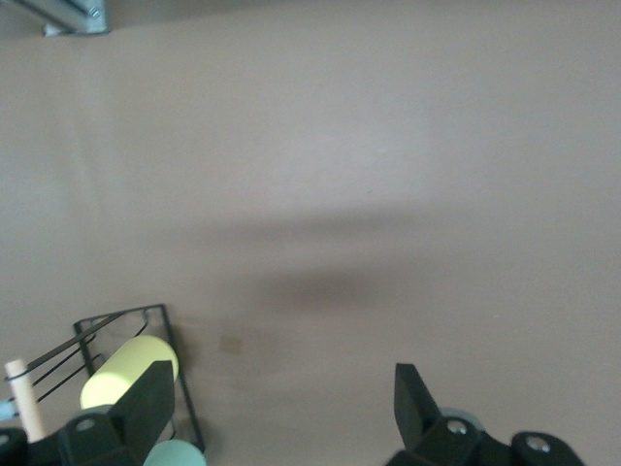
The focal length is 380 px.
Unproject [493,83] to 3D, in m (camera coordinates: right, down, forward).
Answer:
(0.217, -0.181, 0.448)

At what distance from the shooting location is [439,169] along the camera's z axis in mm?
465

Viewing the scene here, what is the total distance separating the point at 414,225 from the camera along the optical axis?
18.73 inches

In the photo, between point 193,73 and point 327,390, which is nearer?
point 193,73

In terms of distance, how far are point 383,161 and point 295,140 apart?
11.4 centimetres

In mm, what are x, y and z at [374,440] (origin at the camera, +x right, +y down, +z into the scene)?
(85, 285, 517)

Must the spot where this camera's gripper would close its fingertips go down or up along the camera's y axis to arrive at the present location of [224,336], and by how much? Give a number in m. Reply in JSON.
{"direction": "down", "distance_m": 0.079}

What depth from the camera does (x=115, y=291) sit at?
1.684 feet

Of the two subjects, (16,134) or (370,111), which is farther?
(16,134)

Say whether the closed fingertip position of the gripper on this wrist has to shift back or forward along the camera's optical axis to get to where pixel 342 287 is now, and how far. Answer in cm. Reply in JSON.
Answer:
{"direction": "forward", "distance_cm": 32.8}

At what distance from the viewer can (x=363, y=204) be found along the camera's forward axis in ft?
1.564

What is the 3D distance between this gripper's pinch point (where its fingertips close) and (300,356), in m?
0.360

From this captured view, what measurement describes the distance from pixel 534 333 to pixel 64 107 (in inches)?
26.69

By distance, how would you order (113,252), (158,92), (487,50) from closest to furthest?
(487,50) → (158,92) → (113,252)

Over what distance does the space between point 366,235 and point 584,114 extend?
11.72 inches

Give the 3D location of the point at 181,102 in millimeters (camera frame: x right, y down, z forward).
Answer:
(-166, -168, 475)

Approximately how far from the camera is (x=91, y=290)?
51.5cm

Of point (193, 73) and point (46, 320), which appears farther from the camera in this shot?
point (46, 320)

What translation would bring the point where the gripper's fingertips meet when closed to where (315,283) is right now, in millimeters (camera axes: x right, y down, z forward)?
(15, 5, 330)

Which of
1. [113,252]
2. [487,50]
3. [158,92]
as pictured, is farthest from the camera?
[113,252]

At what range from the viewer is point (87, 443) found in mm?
98

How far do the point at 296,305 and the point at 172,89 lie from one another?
32.0 cm

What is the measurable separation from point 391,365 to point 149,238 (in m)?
0.365

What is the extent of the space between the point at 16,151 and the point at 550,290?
72.3cm

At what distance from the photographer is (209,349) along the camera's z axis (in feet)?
1.692

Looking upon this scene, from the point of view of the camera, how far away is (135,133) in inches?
19.05

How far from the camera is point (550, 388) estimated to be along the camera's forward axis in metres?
0.490
